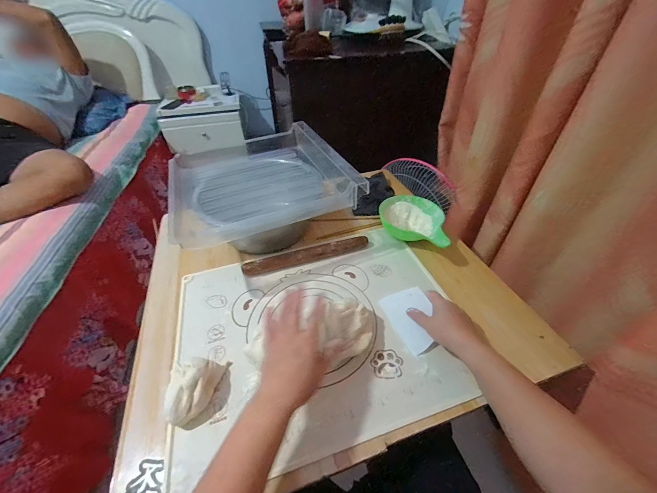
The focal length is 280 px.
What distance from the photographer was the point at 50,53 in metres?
1.281

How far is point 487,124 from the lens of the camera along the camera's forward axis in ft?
2.222

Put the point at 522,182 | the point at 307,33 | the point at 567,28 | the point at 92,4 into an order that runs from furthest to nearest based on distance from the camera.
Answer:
1. the point at 92,4
2. the point at 307,33
3. the point at 522,182
4. the point at 567,28

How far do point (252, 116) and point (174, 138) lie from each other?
614mm

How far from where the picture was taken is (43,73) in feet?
4.158

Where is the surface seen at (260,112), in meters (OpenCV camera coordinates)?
(-0.488, -0.953, 2.009)

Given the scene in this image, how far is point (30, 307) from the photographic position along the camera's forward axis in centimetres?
66.5

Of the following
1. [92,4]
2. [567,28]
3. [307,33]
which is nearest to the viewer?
[567,28]

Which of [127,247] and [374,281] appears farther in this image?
[127,247]

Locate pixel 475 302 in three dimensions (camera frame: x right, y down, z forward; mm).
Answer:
(281, 106, 538)

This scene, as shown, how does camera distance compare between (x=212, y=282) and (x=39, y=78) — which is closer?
(x=212, y=282)

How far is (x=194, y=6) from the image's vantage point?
1.653 metres

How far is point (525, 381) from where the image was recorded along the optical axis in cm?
36.5

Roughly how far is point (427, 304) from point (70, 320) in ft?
3.024

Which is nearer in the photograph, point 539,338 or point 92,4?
point 539,338

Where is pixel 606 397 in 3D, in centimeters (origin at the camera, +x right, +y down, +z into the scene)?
(46.2, 25.2, 47.0)

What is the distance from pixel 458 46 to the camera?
0.805 meters

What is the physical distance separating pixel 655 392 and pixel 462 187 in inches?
21.37

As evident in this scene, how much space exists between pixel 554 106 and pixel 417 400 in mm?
599

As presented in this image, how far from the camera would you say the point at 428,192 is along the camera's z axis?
3.086 feet

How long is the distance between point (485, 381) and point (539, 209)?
18.74 inches

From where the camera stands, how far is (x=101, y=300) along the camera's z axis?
886mm

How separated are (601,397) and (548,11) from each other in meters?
0.664
